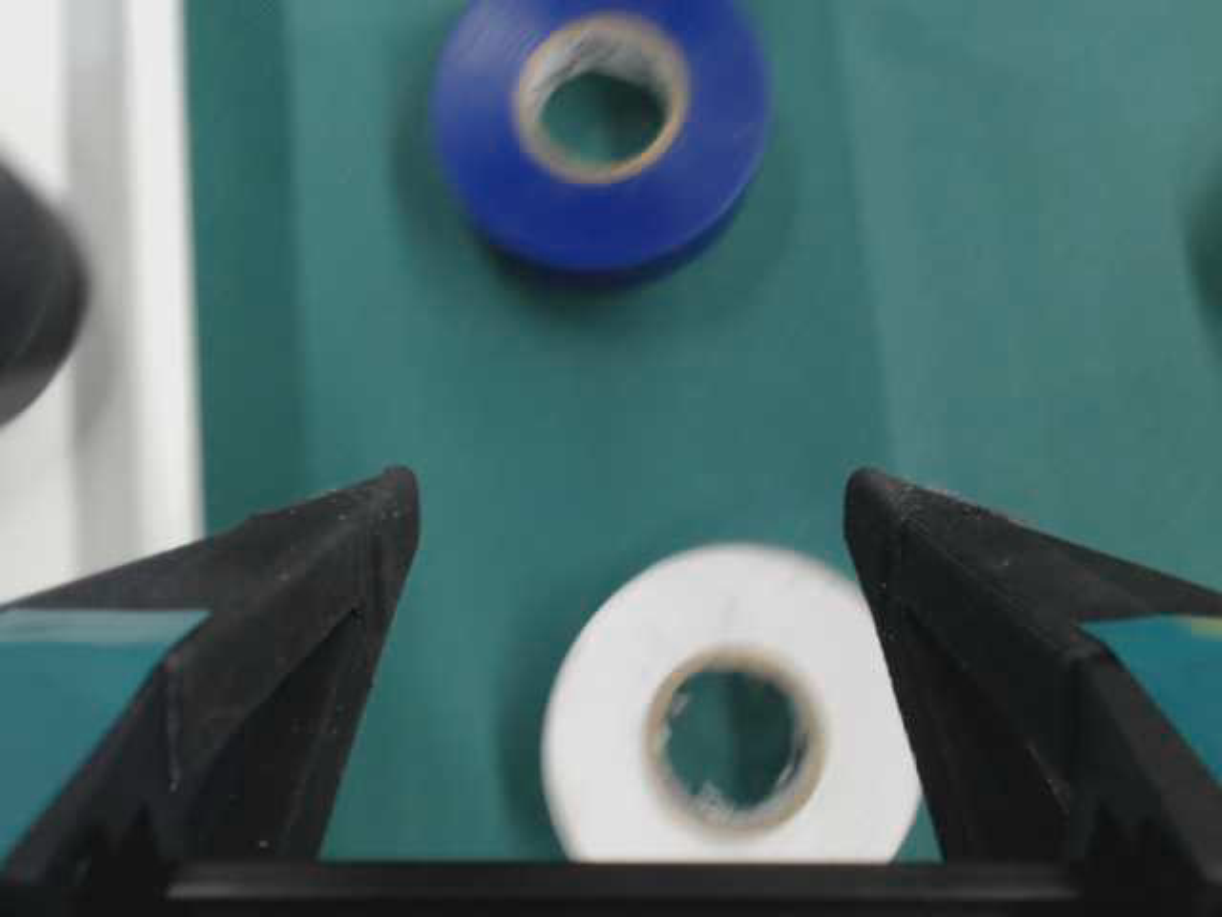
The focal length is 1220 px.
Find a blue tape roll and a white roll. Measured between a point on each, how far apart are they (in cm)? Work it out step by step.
Blue tape roll: pixel (566, 218), depth ≈ 26.5 cm
White roll: pixel (757, 610), depth ≈ 25.1 cm
Difference in the image plane ≈ 9.2 cm
Depth difference = 26.5 − 25.1 = 1.4 cm
Total distance = √(difference in the image plane² + depth difference²) = √(9.2² + 1.4²) = 9.3 cm
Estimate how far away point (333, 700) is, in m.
0.137
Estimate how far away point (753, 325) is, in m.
0.279
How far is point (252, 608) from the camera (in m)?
0.109
